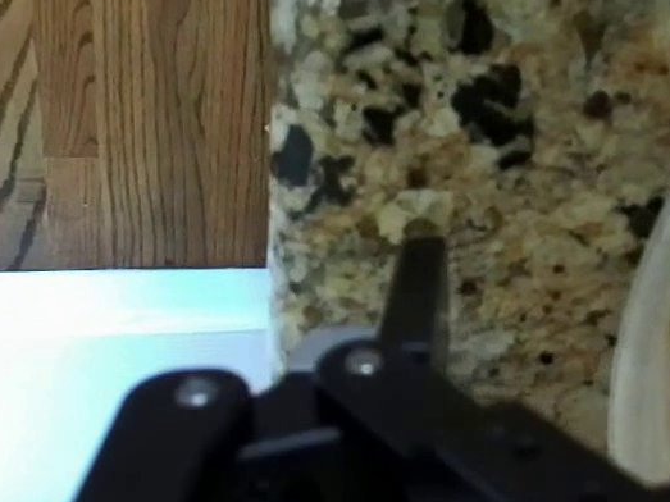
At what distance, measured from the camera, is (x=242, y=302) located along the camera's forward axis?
1.17 meters

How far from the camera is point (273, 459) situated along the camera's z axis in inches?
4.56

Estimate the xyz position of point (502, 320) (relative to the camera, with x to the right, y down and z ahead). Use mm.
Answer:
(41, 17, 230)

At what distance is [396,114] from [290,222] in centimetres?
3.6

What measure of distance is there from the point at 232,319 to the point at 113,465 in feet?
3.42

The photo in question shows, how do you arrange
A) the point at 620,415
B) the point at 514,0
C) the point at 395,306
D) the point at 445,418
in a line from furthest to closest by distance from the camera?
the point at 514,0 > the point at 620,415 > the point at 395,306 > the point at 445,418

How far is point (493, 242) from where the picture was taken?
222mm

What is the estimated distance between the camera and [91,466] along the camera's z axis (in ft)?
0.34

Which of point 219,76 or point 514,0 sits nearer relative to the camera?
point 514,0

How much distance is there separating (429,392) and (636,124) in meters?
0.13

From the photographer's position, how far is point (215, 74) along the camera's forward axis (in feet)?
3.69

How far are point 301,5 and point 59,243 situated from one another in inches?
41.06

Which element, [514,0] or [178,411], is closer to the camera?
[178,411]

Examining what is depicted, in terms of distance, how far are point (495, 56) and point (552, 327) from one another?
0.07 metres

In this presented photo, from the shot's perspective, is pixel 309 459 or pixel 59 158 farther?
pixel 59 158

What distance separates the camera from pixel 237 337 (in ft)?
3.67

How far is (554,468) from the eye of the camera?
0.09 m

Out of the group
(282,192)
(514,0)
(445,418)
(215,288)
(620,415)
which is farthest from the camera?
(215,288)

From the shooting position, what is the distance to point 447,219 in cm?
21.8

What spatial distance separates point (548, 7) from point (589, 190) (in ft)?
0.15

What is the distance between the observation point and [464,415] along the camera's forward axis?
9.9cm

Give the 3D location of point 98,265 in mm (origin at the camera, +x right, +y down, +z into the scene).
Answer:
(-275, 15, 1212)

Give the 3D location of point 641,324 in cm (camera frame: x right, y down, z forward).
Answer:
(5.6, 1.4, 16.8)
